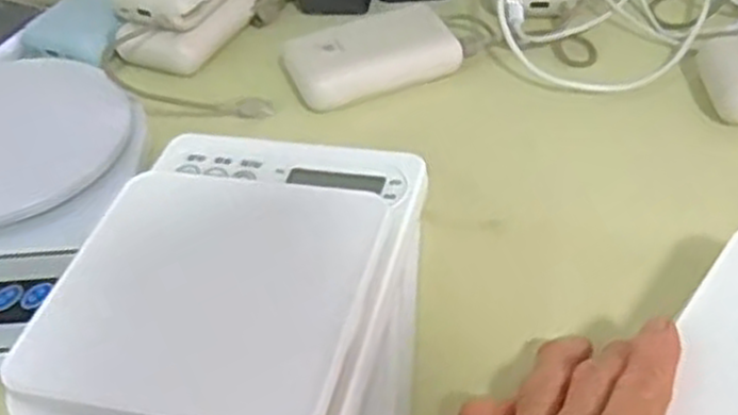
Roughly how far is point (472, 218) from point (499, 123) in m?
0.08

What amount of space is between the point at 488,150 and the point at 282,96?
0.451 feet

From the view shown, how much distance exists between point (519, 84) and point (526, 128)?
1.62 inches

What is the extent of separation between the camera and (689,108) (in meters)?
0.50

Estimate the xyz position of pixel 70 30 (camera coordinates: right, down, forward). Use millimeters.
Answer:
(-203, -121, 586)

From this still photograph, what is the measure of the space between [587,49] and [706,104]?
8.9 cm

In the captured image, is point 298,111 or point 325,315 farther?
point 298,111

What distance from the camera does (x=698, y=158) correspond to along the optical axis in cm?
46.6

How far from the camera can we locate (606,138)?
1.590 ft

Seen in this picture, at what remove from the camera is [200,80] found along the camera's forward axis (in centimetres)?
56.6

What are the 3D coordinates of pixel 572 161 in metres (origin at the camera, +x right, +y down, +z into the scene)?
(0.114, -0.026, 0.476)

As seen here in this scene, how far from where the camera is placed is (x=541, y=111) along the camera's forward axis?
1.665 ft

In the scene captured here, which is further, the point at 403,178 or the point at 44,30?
the point at 44,30

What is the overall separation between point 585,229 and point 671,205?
48 millimetres

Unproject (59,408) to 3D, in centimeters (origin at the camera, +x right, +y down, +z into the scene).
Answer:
(-11.3, 7.3, 31.2)

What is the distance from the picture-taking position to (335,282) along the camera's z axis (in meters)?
0.34

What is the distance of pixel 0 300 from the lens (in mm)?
416

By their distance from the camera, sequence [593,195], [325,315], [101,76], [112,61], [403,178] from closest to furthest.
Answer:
1. [325,315]
2. [403,178]
3. [593,195]
4. [101,76]
5. [112,61]

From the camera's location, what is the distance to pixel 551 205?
45.5cm

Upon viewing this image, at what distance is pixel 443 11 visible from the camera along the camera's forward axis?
601mm

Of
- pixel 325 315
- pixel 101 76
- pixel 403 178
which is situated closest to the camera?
pixel 325 315

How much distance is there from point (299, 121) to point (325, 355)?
9.05 inches

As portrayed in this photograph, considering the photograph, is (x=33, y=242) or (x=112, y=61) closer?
(x=33, y=242)
